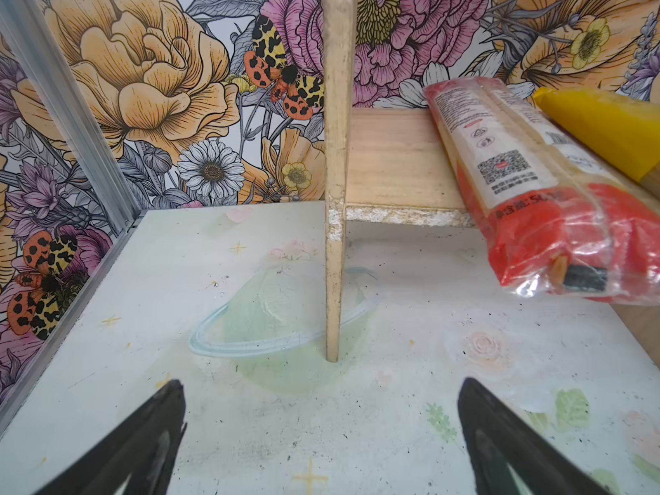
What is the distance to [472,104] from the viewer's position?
242 millimetres

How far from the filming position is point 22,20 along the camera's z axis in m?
0.359

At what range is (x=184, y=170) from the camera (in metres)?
0.546

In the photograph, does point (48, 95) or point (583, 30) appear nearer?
point (48, 95)

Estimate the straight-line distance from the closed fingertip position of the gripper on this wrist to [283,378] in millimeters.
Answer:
252

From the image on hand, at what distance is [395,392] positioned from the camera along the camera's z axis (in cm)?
31.5

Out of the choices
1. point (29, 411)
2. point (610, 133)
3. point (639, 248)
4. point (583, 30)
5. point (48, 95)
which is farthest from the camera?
point (583, 30)

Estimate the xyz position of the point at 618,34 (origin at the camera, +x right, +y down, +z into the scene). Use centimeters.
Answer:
(47.5, -32.9, 46.0)

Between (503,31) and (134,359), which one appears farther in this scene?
(503,31)

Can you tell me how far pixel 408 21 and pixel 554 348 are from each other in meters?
0.474

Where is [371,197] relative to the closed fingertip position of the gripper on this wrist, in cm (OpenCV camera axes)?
(3.2, -8.1, 10.2)

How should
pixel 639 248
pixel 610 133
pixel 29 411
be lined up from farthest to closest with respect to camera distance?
pixel 29 411
pixel 610 133
pixel 639 248

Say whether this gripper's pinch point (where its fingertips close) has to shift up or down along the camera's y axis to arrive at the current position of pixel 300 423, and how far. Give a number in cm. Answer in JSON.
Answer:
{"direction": "down", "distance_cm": 12.2}

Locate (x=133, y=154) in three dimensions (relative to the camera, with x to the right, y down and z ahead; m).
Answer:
(-0.375, -0.167, 0.516)

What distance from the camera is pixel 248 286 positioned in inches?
16.53

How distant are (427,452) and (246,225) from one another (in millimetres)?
418

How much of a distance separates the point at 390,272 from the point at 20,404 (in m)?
0.475

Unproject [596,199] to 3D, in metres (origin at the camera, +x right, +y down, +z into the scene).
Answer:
(0.120, -0.020, 0.128)

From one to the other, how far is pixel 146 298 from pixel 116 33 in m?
0.374

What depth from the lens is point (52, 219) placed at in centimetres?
42.0

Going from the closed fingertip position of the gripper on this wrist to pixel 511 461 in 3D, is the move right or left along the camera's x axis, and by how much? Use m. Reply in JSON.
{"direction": "right", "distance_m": 0.050}

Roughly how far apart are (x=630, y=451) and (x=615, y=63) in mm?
564

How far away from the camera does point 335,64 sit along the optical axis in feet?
0.457

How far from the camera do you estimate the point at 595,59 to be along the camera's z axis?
1.578 feet

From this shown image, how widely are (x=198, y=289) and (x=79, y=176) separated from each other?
0.305 meters

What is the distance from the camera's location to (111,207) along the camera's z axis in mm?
538

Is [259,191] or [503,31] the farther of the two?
[259,191]
